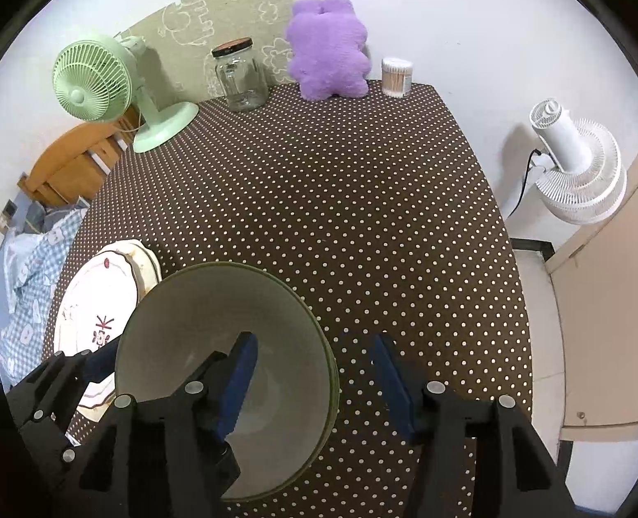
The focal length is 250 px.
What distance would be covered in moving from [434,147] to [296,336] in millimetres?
318

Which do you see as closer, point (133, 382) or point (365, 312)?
point (133, 382)

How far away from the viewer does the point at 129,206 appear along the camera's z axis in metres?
0.322

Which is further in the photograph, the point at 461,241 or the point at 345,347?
the point at 461,241

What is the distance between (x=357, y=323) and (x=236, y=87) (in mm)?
408

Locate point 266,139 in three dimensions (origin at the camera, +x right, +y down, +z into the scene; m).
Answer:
(-0.076, -0.178, 0.341)

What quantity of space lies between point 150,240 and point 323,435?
0.309 meters

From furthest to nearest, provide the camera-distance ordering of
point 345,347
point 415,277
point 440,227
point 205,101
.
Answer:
point 205,101, point 440,227, point 415,277, point 345,347

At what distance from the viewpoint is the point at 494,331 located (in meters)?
0.184

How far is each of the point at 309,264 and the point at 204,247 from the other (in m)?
0.121

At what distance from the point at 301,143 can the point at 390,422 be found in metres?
0.339

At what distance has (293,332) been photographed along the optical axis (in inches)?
4.61

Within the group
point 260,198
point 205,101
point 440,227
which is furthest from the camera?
point 205,101

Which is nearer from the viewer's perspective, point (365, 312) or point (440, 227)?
point (365, 312)

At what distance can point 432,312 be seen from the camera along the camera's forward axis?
20.2 centimetres

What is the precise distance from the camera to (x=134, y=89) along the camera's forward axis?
0.903ft

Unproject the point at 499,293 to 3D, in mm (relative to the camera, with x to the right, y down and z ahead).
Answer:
(177, 31, 200)

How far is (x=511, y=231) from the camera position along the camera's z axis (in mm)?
858

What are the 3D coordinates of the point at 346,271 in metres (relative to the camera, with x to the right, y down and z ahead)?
(0.025, 0.011, 0.228)

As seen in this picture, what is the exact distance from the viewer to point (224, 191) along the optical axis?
11.69 inches

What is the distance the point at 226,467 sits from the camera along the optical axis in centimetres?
5.9

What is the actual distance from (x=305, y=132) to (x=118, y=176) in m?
0.389

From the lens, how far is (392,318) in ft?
0.668
